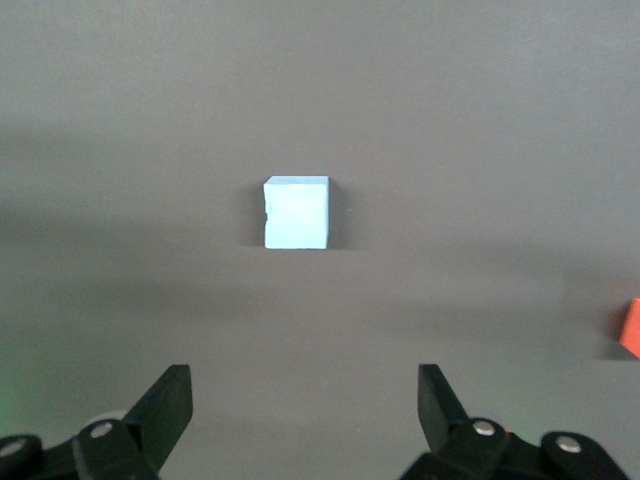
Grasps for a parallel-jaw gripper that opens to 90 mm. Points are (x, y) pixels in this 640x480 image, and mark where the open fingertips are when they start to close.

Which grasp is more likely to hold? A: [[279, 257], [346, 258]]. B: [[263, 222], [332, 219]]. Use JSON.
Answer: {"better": "B", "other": "misses"}

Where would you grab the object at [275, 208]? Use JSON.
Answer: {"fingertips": [[259, 209], [337, 209]]}

